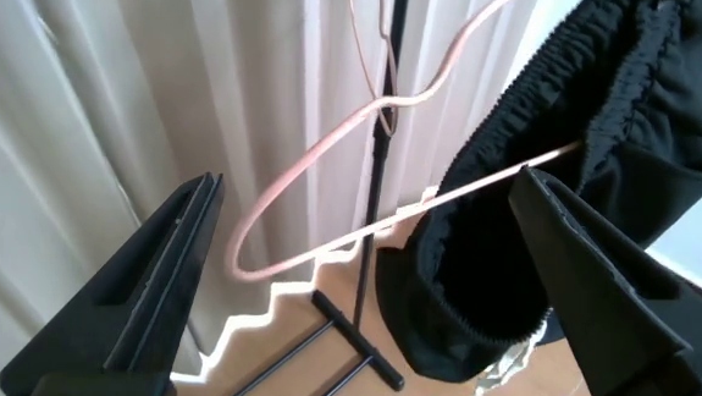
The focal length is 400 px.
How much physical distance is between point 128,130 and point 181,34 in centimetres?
17.3

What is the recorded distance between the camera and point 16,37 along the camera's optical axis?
0.468 meters

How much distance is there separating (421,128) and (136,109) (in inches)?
27.58

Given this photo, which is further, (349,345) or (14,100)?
(349,345)

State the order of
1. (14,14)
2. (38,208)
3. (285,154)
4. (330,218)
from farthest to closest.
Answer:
(330,218)
(285,154)
(38,208)
(14,14)

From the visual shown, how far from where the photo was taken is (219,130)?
2.425 ft

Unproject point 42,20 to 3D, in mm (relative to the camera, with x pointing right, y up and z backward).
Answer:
(-382, 220, -475)

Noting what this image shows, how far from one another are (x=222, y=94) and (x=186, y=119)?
7.7 cm

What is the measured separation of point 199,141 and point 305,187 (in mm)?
313

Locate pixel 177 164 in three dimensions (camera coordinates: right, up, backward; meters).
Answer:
(-0.322, 0.063, -0.725)

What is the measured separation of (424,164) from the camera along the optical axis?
1208mm

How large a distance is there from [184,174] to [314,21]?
0.371 meters

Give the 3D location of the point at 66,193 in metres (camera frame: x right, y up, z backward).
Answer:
(-0.453, 0.007, -0.613)

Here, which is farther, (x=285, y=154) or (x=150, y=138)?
(x=285, y=154)

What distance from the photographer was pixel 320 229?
3.745 ft

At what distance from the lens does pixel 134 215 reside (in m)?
0.716

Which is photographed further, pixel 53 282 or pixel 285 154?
pixel 285 154

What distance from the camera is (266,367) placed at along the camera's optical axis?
3.824 feet

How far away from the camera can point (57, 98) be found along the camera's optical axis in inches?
21.01

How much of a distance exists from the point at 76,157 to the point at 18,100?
11.0 centimetres

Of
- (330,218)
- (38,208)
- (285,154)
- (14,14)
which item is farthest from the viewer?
(330,218)

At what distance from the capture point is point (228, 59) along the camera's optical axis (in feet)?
2.195

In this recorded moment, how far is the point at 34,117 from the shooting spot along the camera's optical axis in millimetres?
529
